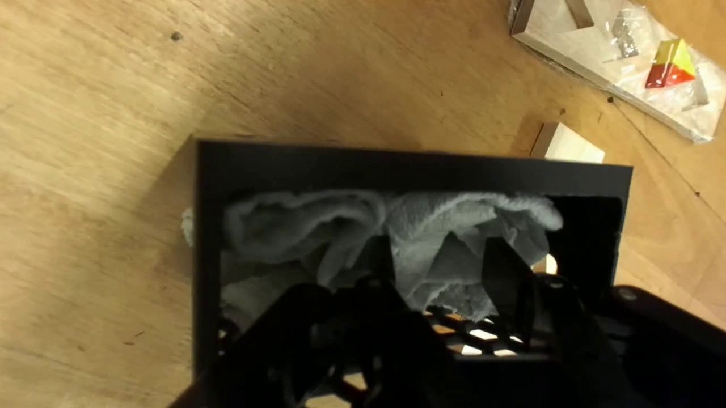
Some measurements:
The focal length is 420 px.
- the spot at x=103, y=83 distance from viewpoint: 18.9cm.
- viewer distance to the spot at x=356, y=118: 23.7cm.
- direct distance the spot at x=427, y=20–the spot at x=16, y=351: 27.2cm.
- farther from viewpoint the spot at x=427, y=20 vs the spot at x=38, y=229: The spot at x=427, y=20.
- viewer distance to the spot at x=670, y=135: 34.3cm.
- the spot at x=356, y=118 to the spot at x=38, y=229 straight line: 16.3cm.
